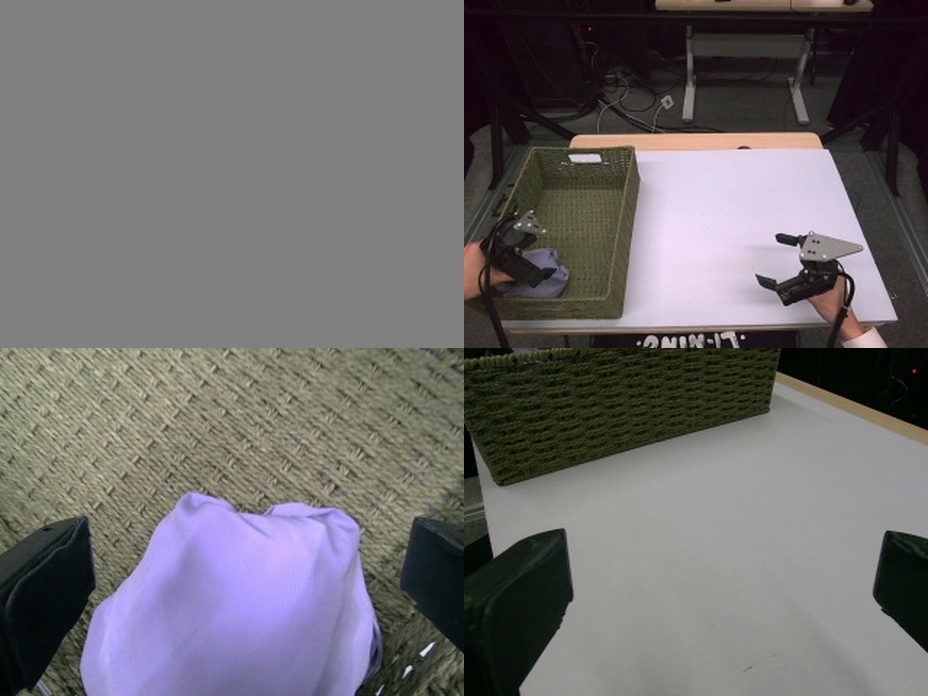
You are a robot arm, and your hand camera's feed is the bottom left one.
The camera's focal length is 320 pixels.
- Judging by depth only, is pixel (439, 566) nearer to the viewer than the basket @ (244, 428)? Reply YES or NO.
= YES
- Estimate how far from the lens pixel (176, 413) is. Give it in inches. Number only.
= 7.7
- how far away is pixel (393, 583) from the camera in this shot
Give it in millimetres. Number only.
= 174
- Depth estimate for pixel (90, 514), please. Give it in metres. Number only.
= 0.199
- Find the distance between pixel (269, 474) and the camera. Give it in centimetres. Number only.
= 18.8
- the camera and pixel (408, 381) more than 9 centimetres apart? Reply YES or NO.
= YES
